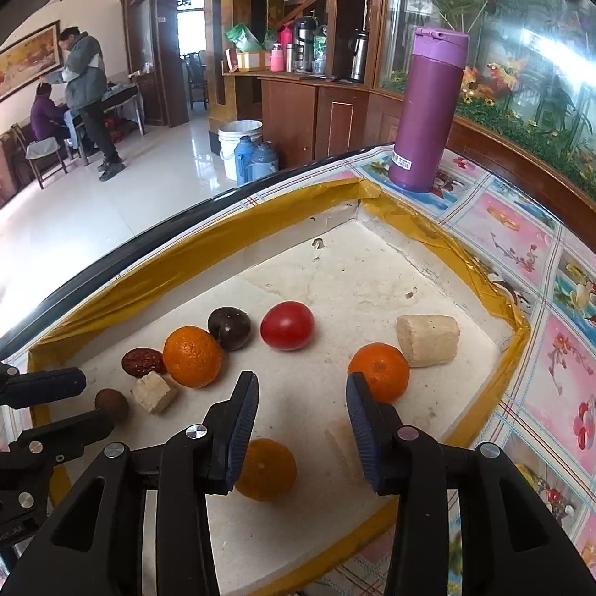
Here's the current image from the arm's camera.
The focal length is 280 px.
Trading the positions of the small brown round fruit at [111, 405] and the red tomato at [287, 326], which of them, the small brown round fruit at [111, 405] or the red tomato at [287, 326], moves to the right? the small brown round fruit
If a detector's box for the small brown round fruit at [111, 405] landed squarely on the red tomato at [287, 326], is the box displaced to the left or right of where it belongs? right
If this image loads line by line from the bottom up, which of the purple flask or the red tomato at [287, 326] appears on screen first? the red tomato
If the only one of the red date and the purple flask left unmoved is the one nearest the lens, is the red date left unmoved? yes
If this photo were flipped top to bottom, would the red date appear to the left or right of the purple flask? left
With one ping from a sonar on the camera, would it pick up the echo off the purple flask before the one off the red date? no
